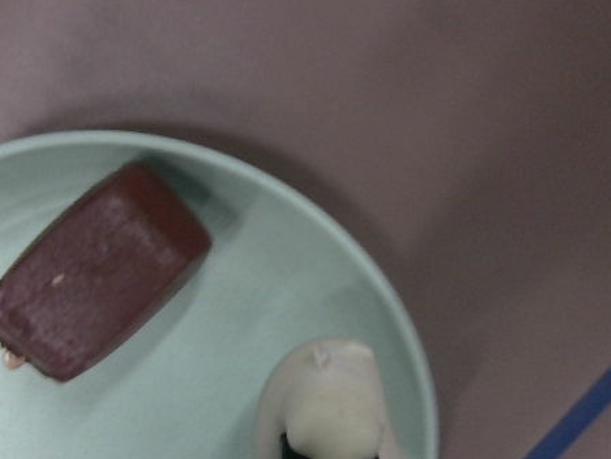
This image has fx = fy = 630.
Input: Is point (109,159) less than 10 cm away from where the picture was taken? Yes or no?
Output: no
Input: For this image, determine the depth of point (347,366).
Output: 16.1 cm
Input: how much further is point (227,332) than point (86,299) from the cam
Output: 4.7 cm
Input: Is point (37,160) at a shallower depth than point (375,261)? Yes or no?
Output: yes
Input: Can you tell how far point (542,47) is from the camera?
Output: 19.4 cm
